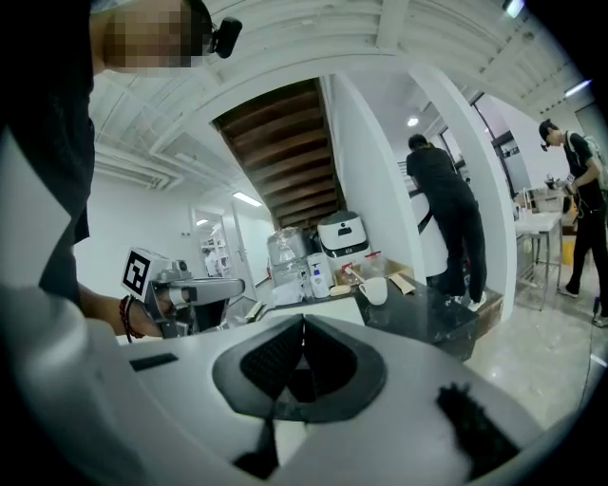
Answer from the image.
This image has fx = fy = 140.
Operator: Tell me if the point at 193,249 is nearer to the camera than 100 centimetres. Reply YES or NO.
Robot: NO.
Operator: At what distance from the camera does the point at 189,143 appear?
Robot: 127.3 centimetres.
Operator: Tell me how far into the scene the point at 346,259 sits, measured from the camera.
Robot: 155.9 centimetres.
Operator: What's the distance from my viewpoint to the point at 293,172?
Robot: 204.0 centimetres.
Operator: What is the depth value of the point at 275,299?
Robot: 69.0 centimetres.
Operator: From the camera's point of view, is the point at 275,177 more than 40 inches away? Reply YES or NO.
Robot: YES.
